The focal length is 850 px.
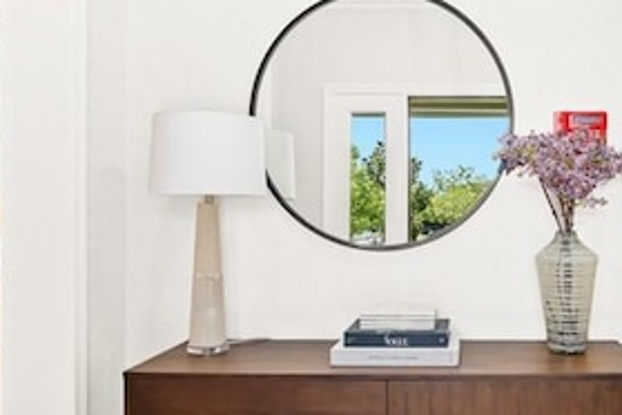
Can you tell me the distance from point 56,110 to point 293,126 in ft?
2.37

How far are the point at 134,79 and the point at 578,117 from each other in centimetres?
145

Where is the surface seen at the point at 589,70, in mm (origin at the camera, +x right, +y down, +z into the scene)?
(900, -443, 2657)

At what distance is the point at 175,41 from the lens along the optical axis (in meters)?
2.85

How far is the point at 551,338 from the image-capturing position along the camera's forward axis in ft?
8.02

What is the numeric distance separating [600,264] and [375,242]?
73cm

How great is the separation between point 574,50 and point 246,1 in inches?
42.5

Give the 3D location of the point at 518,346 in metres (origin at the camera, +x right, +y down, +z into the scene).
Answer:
(0.64, 0.43, 2.55)

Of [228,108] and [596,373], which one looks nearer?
[596,373]

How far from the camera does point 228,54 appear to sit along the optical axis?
2826 millimetres

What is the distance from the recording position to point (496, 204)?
8.88ft

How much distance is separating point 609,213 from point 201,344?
134cm

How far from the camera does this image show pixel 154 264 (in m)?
2.84

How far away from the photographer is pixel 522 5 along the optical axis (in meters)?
2.69

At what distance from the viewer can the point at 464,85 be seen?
8.96 feet

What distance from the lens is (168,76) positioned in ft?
9.36

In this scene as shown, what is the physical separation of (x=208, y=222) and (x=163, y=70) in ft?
1.98

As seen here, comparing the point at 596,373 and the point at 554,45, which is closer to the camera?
the point at 596,373

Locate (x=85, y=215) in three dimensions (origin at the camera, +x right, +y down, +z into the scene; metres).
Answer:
(-0.64, 0.02, 2.53)

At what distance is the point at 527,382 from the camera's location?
2.16 m
